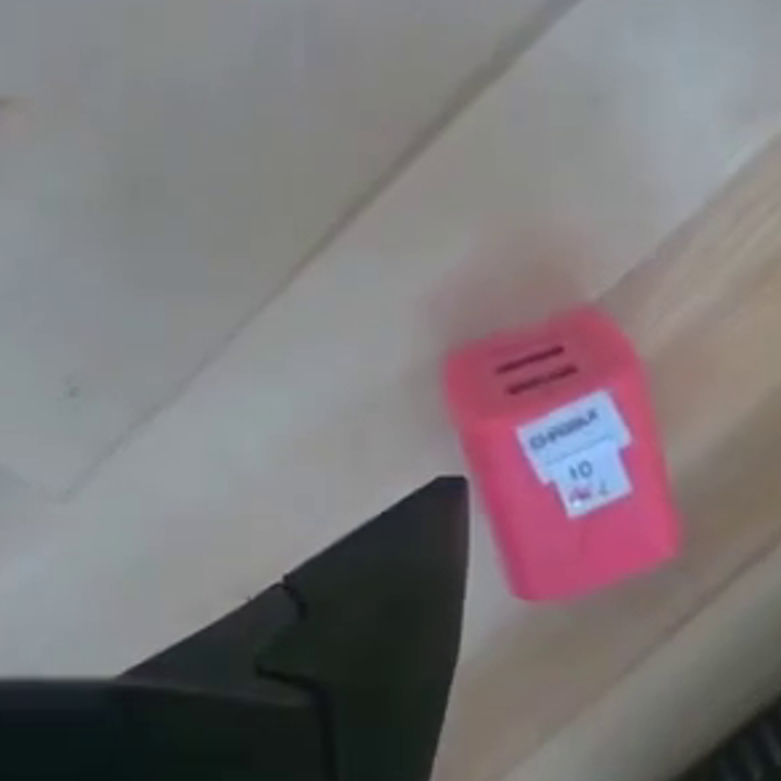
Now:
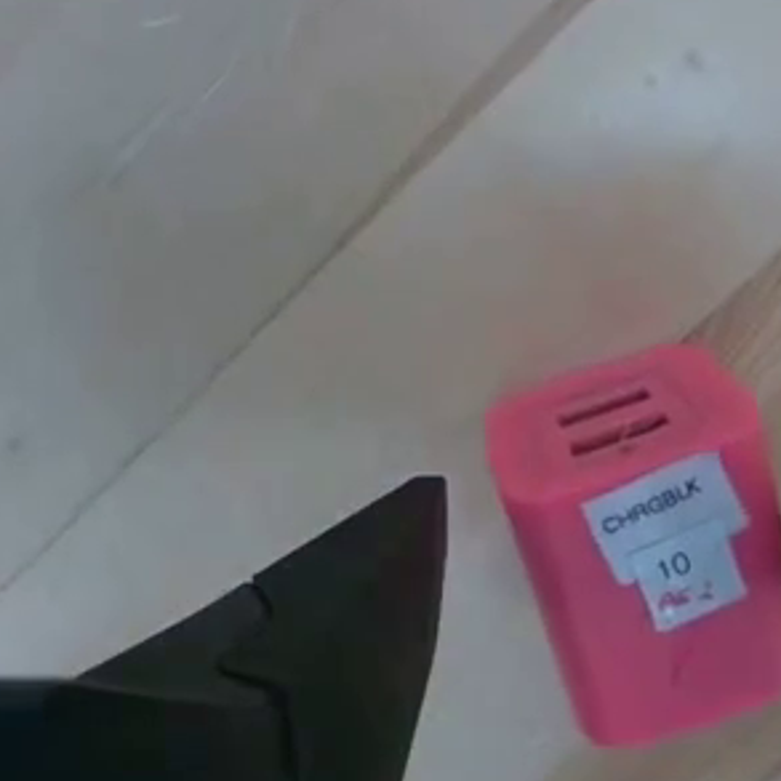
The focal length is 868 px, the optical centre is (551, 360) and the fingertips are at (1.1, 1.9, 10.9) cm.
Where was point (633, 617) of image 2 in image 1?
[551, 508]
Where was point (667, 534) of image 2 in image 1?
[576, 449]
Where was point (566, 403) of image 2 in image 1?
[502, 356]
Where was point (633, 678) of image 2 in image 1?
[551, 552]
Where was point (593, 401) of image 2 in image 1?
[522, 354]
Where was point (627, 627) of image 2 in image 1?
[547, 515]
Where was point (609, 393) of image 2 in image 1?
[534, 348]
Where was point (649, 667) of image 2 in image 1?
[563, 544]
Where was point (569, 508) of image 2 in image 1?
[506, 431]
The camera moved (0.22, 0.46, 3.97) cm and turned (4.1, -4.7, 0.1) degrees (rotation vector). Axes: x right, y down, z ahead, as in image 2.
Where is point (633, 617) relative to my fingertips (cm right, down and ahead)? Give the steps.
Same point in image 1: (551, 508)
Lens distortion: small
Corrected for the turn = (551, 508) rotated by (-4.1, 4.7, -0.1) degrees = (623, 573)
Parallax in y = 573 − 617 = -44 px
Pixels from centre = 573 − 360 = 213 px
Depth = (focal length × move down − pixels from centre × move ahead) / parallax = (868 × 0.46 − 213 × 3.97) / (-44) = (399.28 − 845.61) / (-44) = -446.33 / (-44) = 10.1 cm
Right of the camera = (x − centre x) × depth / focal length = (633 − 551) × 10.1 / 868 = 1.0 cm
Down from the camera = (y − centre y) × depth / focal length = (617 − 360) × 10.1 / 868 = 3.0 cm
Offset = (right, down, depth) − fingertips = (1.0, 3.0, 10.1) − (1.1, 1.9, 10.9) = (-0.1, 1.1, -0.8) cm
Between the fingers? yes
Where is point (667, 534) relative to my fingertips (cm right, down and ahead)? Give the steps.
Same point in image 1: (576, 449)
Lens distortion: small
Corrected for the turn = (576, 449) rotated by (-4.1, 4.7, -0.1) degrees = (648, 513)
Parallax in y = 513 − 534 = -21 px
Pixels from centre = 513 − 360 = 153 px
Depth = (focal length × move down − pixels from centre × move ahead) / parallax = (868 × 0.46 − 153 × 3.97) / (-21) = (399.28 − 607.41) / (-21) = -208.13 / (-21) = 9.9 cm
Right of the camera = (x − centre x) × depth / focal length = (667 − 551) × 9.9 / 868 = 1.3 cm
Down from the camera = (y − centre y) × depth / focal length = (534 − 360) × 9.9 / 868 = 2.0 cm
Offset = (right, down, depth) − fingertips = (1.3, 2.0, 9.9) − (1.1, 1.9, 10.9) = (0.2, 0.1, -1.0) cm
Between the fingers? yes
